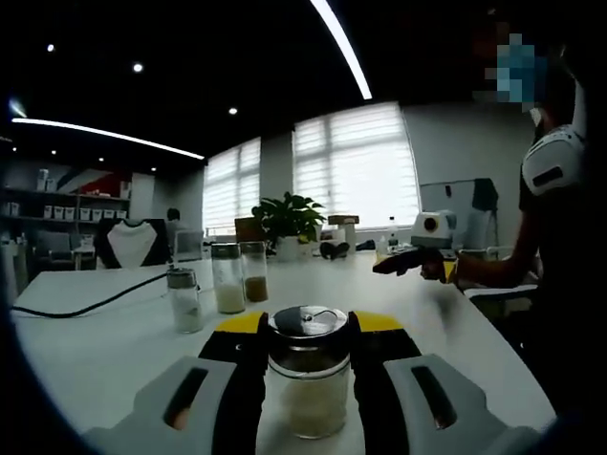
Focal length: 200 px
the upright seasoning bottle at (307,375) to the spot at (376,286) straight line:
418 mm.
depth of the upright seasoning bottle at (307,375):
82 mm.
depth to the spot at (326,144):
2709 mm.
